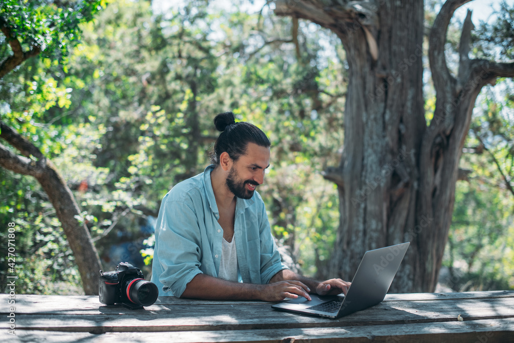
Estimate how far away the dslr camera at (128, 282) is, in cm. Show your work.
Edge pixels: (98, 288), (158, 288)
Real size: about 25.7 cm
Apparent size = 158 - 98 = 60 px
Focal length: about 380 px
Depth = focal length * real size / apparent size = 380 * 25.7 / 60 = 162.8 cm
